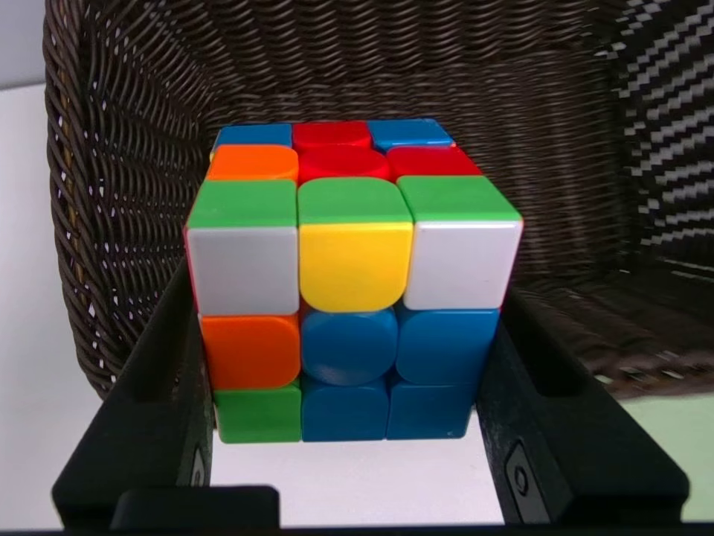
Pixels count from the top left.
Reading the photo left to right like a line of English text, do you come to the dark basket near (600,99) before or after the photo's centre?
after

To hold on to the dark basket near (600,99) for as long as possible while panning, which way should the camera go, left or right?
right

